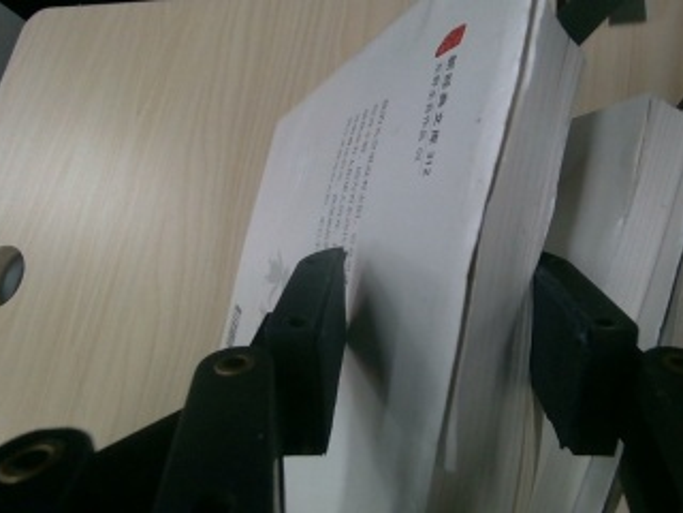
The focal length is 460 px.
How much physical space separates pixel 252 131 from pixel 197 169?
49mm

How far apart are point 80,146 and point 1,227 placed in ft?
0.299

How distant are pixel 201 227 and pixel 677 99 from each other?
0.307 meters

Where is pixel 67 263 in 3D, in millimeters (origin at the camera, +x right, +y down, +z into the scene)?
(-202, 6, 361)

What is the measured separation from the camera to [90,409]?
0.321 metres

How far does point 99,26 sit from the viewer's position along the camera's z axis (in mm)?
422

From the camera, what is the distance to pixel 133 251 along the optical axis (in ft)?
1.128

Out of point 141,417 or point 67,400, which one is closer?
point 141,417

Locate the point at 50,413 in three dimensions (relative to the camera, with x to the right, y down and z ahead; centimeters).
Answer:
(-19.6, 10.7, 33.0)

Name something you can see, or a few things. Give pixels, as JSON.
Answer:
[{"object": "white paperback book", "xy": [432, 201]}]

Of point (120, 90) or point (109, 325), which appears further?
point (120, 90)

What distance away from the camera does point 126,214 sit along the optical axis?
1.165ft

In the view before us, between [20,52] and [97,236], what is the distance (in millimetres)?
224

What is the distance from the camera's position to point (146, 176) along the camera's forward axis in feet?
1.177

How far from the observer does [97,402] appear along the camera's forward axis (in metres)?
0.320

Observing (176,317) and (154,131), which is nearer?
(176,317)

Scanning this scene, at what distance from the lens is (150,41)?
397 mm

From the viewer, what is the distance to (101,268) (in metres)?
0.349
